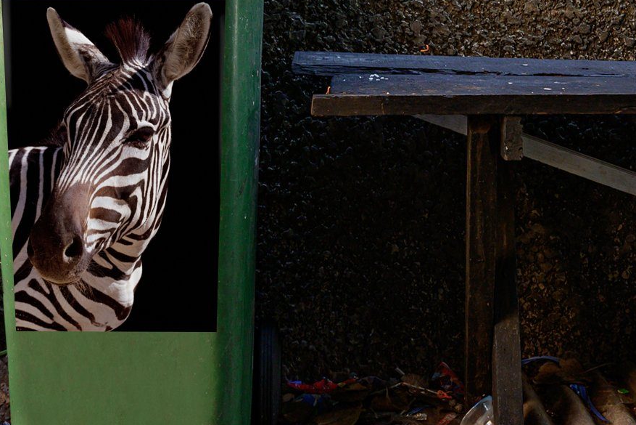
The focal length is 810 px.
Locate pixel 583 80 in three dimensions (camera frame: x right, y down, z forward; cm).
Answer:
(70, -35, 220)

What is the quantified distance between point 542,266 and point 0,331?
1.91m

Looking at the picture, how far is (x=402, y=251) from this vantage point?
2859 mm

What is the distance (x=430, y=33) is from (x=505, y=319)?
1054 mm

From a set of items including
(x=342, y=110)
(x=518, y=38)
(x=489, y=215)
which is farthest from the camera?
(x=518, y=38)

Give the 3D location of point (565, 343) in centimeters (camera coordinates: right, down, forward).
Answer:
(86, 46, 295)

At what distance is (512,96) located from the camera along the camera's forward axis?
1.90 m

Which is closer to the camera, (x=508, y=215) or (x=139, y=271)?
(x=139, y=271)

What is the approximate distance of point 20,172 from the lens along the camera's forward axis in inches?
72.2

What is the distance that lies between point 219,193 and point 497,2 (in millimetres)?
1390

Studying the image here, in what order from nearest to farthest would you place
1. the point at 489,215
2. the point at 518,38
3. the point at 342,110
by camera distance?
the point at 342,110 → the point at 489,215 → the point at 518,38

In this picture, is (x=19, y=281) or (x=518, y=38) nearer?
(x=19, y=281)

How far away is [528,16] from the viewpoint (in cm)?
279

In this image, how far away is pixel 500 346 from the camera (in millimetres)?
2227

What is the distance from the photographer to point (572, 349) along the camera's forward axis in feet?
9.70

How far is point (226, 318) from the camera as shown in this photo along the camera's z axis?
1971 millimetres

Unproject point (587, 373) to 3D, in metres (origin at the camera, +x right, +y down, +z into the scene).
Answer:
(0.92, 0.55, 2.89)

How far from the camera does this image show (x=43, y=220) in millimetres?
1870

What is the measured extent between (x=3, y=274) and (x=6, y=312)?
0.10 meters

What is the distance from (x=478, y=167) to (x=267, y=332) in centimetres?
80

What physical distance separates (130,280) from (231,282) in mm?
243

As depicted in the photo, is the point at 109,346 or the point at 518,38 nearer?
the point at 109,346

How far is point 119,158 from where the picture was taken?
185 centimetres
